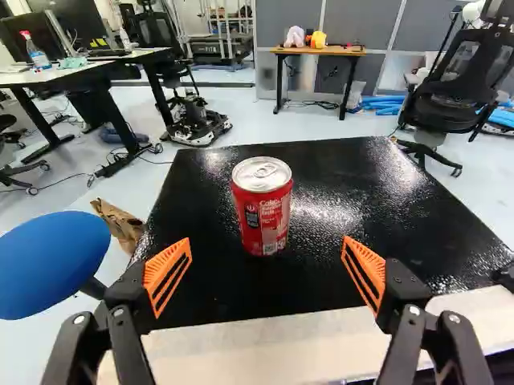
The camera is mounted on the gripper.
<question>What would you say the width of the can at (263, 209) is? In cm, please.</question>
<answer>I'd say 5.4cm.</answer>
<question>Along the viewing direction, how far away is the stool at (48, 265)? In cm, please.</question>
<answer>About 44.8cm.</answer>
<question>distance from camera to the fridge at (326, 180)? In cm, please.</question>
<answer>Close to 32.7cm.</answer>
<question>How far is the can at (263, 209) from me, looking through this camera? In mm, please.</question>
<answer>I'd estimate 174mm.</answer>
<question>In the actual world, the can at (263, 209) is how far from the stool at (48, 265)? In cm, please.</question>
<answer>60.6cm or so.</answer>
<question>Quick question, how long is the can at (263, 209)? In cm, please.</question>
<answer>Around 11.3cm long.</answer>
